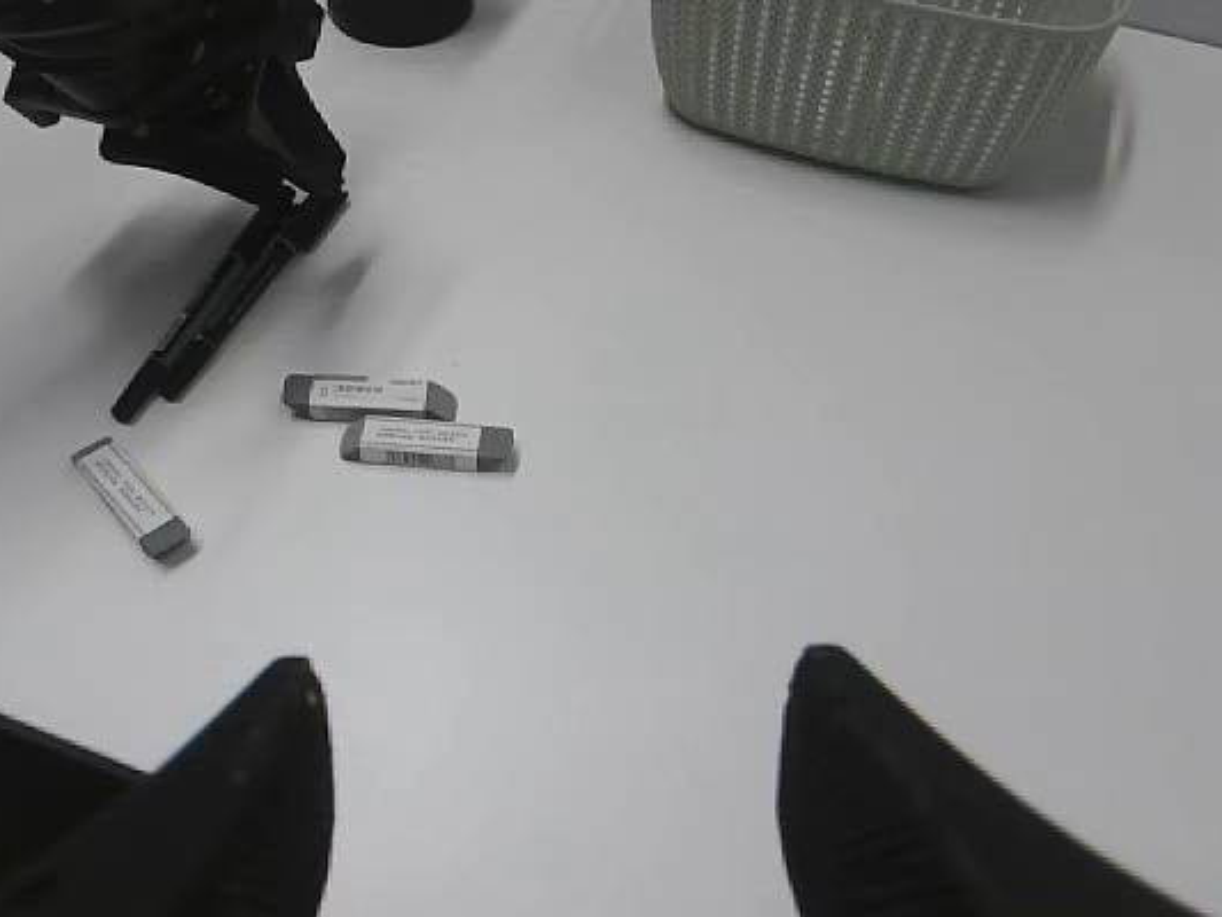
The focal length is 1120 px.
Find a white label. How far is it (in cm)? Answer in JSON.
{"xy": [425, 445], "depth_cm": 40.3}
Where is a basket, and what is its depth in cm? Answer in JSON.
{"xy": [920, 90], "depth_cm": 47.4}
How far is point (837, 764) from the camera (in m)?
0.101
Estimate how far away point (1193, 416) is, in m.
0.439
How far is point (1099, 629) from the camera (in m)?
0.382
